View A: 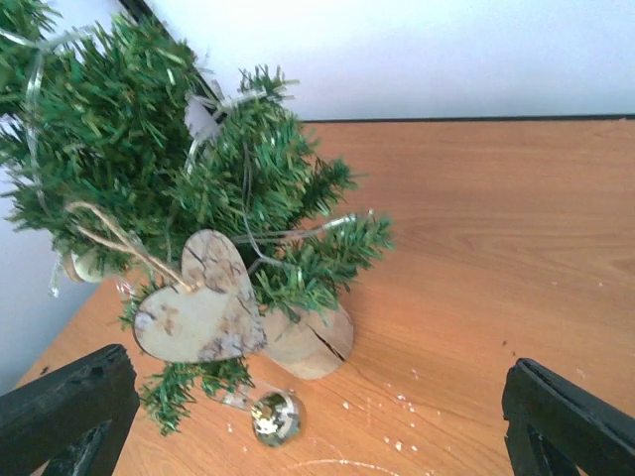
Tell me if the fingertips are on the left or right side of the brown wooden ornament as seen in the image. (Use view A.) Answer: right
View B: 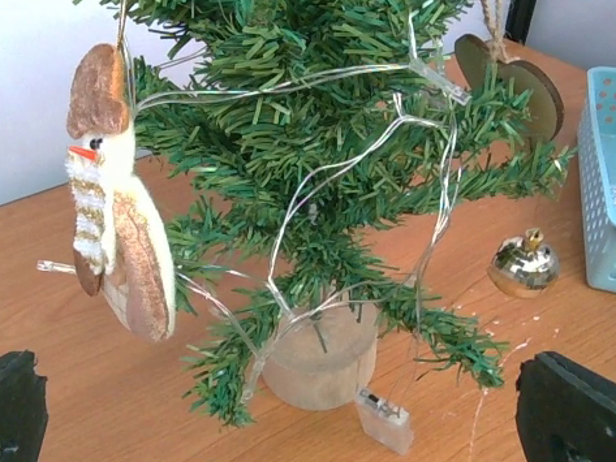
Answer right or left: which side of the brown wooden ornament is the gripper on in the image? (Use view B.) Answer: left
